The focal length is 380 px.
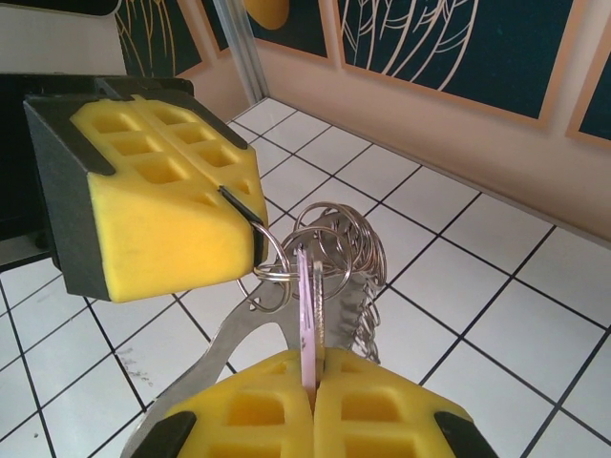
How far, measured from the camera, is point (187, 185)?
0.093 m

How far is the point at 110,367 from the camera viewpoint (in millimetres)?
466

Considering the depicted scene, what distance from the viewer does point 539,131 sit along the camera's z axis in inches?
17.14

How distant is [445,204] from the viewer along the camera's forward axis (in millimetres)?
522

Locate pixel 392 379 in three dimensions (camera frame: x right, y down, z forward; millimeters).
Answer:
(17, 29, 73)

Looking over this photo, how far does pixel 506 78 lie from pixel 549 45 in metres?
0.056

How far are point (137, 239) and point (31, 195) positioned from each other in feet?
0.202

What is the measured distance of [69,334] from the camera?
515mm

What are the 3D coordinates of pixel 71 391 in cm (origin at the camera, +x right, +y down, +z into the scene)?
(-28.6, 19.4, 45.6)

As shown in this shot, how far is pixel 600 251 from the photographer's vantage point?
43.1cm

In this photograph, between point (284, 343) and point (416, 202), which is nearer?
point (284, 343)

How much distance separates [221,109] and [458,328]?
0.665m

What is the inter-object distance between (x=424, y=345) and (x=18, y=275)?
639mm

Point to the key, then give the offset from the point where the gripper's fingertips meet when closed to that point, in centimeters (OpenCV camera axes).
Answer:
(305, 329), offset (-0.2, -1.6, -2.0)

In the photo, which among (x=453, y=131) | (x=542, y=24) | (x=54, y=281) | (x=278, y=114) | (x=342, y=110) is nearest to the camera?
(x=542, y=24)

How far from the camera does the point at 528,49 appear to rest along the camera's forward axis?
0.392m

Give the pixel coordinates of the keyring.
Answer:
(348, 243)

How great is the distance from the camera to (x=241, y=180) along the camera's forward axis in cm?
10.3

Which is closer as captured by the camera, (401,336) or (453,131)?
(401,336)
